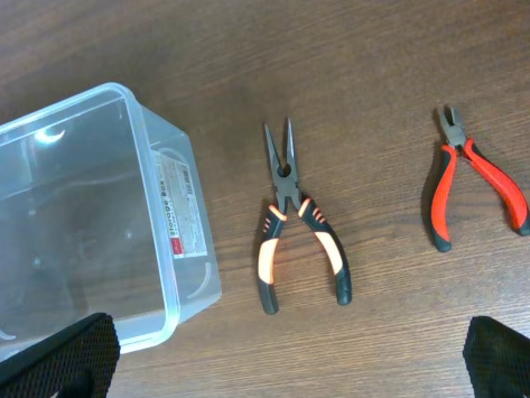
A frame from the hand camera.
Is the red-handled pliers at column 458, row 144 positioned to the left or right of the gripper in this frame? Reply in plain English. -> Horizontally, the red-handled pliers at column 458, row 144 is offset from the gripper to the right.
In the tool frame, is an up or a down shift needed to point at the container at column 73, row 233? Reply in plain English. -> To aim directly at the container at column 73, row 233, the end effector must shift, in its own frame, down.
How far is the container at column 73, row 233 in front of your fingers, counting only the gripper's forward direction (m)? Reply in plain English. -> The approach-axis offset between the TCP and the container at column 73, row 233 is 0.256 m.
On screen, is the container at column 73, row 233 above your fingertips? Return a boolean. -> True.
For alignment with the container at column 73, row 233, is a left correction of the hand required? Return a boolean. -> true
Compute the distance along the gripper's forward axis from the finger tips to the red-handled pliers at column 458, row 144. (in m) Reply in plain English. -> The along-axis distance from the fingertips to the red-handled pliers at column 458, row 144 works out to 0.203 m.
